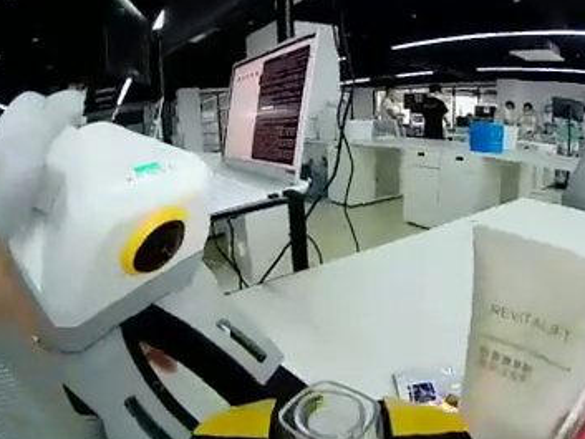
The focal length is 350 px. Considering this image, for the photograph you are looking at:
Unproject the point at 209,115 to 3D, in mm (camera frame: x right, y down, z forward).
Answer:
(-1325, -1648, 5252)

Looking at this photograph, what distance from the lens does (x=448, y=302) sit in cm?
40.6

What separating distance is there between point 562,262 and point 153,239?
12.6 cm

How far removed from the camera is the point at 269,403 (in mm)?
101

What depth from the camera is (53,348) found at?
0.10 meters

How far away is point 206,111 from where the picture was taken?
207.53 inches

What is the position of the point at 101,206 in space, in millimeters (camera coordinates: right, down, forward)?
(-53, -4, 86)

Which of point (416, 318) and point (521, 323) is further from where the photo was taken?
point (416, 318)

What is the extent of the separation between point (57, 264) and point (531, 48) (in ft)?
19.20

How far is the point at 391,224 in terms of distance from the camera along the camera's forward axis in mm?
3145

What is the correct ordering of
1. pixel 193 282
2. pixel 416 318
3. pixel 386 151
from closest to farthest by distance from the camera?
pixel 193 282 → pixel 416 318 → pixel 386 151

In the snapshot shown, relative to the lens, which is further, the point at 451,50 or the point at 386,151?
the point at 451,50

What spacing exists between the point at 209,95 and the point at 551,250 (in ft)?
18.79

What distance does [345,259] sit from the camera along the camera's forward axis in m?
0.58

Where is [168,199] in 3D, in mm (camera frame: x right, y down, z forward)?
(-37, -6, 99)

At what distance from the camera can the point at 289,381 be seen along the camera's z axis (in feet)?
0.47

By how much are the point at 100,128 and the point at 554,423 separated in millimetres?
194

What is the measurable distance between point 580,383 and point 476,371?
0.04m

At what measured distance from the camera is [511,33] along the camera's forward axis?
352.3cm

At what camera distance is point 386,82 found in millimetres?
5008

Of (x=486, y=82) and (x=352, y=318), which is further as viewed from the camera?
(x=486, y=82)

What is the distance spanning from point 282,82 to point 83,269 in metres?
0.52

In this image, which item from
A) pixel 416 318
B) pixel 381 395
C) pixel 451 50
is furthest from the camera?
pixel 451 50
